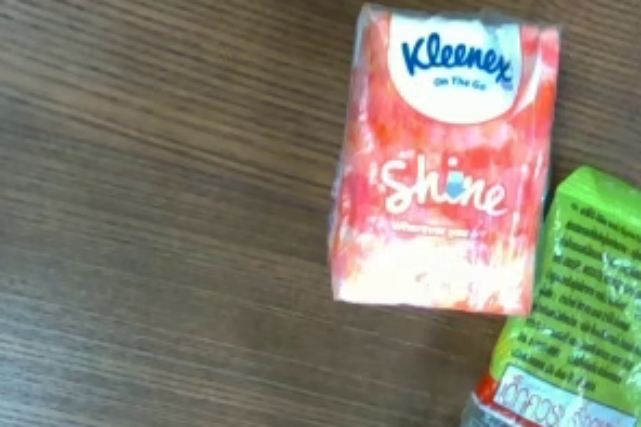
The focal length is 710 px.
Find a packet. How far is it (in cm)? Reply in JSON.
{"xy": [453, 76], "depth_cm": 17.0}
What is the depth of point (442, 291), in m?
0.183
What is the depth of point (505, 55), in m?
0.169
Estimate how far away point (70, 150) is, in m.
0.204
